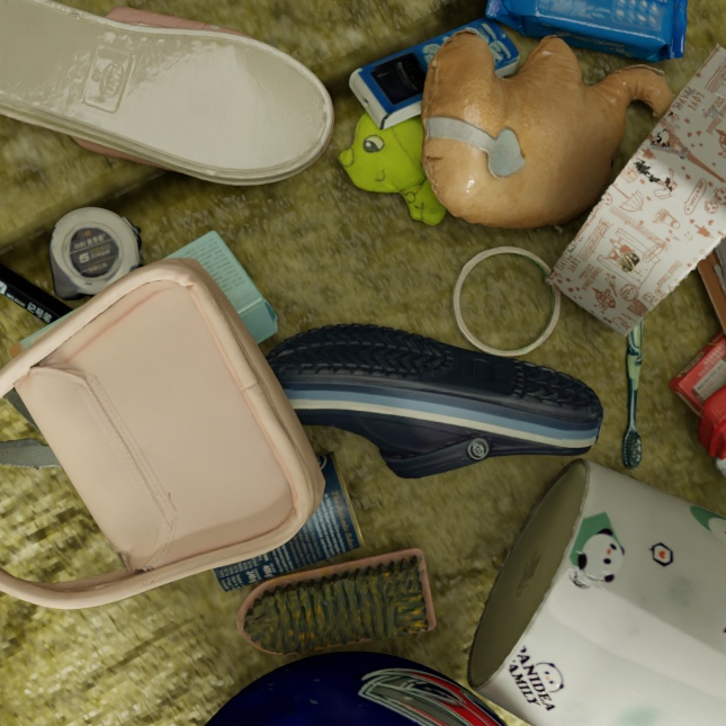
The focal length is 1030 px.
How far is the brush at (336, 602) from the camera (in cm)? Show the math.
Edges: (237, 627), (430, 587)
Physical span across the line of sight ≈ 14.7 cm
Span in pixels = √((430 - 237)² + (627 - 587)²) = 197 px
Distance from the camera = focal length · physical span / span in pixels = 1030 · 14.7 / 197 = 76.9 cm
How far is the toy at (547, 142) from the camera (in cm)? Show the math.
Edges: (422, 100), (672, 100)
Physical span across the line of sight ≈ 18.6 cm
Span in pixels = 672 - 422 = 250 px
Distance from the camera = focal length · physical span / span in pixels = 1030 · 18.6 / 250 = 76.6 cm
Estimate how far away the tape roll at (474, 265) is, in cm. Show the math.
Edges: (506, 245), (506, 357)
Physical span across the line of sight ≈ 8.7 cm
Span in pixels = 357 - 245 = 112 px
Distance from the camera = focal length · physical span / span in pixels = 1030 · 8.7 / 112 = 80.0 cm
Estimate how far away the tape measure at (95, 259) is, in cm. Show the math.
Edges: (48, 254), (142, 254)
Physical span across the line of sight ≈ 6.8 cm
Span in pixels = 142 - 48 = 94 px
Distance from the camera = focal length · physical span / span in pixels = 1030 · 6.8 / 94 = 74.5 cm
